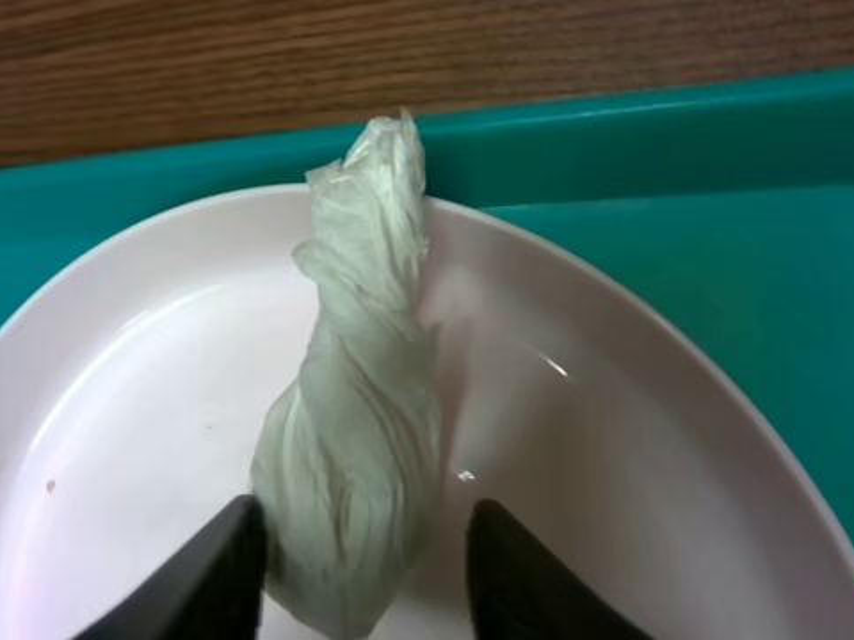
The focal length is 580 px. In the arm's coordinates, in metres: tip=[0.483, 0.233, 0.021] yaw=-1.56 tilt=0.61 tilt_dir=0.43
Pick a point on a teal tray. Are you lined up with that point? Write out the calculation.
Teal tray: pixel (742, 194)
Going straight down, the gripper lands at: (361, 529)
Gap right in the picture: about 0.068 m
Gap up in the picture: about 0.059 m
Picture right, in the arm's axes = (cos(yaw), sin(yaw)) = (cos(-1.56), sin(-1.56)) = (0.011, -1.000)
Picture up, in the arm's axes = (-sin(yaw), cos(yaw)) = (1.000, 0.011)
Move = gap right * picture right + gap up * picture up = 0.068 * (0.011, -1.000) + 0.059 * (1.000, 0.011) = (0.060, -0.067) m
Target = tip + move = (0.483, 0.233) + (0.060, -0.067) = (0.543, 0.166) m
Length of the move = sqrt(0.060^2 + (-0.067)^2) = 0.090 m
Lined up (within 0.02 m)? 0.090 >= 0.02, so no
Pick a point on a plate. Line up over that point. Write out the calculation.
Plate: pixel (89, 450)
Going straight down, the gripper lands at: (361, 529)
Gap right in the picture: about -0.070 m
Gap up in the picture: about 0.009 m
Picture right, in the arm's axes = (cos(yaw), sin(yaw)) = (cos(-1.56), sin(-1.56)) = (0.011, -1.000)
Picture up, in the arm's axes = (-sin(yaw), cos(yaw)) = (1.000, 0.011)
Move = gap right * picture right + gap up * picture up = -0.070 * (0.011, -1.000) + 0.009 * (1.000, 0.011) = (0.008, 0.070) m
Target = tip + move = (0.483, 0.233) + (0.008, 0.070) = (0.491, 0.303) m
Length of the move = sqrt(0.008^2 + 0.070^2) = 0.070 m
Already lined up (within 0.02 m)? 0.070 >= 0.02, so no
